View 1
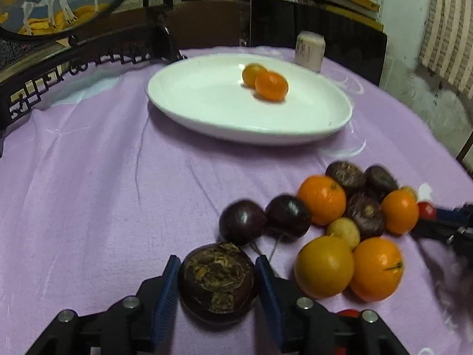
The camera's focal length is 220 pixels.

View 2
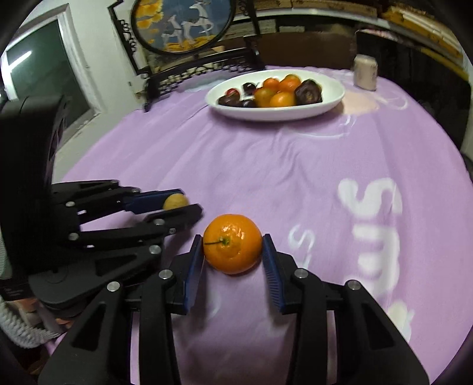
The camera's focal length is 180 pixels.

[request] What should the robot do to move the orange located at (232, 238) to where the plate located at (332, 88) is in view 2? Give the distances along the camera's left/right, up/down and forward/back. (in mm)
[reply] Right 187 millimeters, up 224 millimeters, forward 157 millimeters
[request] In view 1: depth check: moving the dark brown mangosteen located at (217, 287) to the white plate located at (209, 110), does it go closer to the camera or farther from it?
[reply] Farther
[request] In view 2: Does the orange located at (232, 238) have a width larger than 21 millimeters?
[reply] Yep
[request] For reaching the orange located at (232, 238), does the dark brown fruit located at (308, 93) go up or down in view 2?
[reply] Down
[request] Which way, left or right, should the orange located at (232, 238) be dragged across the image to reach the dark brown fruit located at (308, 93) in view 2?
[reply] Right
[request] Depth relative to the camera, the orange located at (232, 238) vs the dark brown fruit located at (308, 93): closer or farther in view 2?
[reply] Closer
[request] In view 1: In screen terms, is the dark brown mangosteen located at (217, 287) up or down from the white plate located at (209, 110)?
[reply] Down
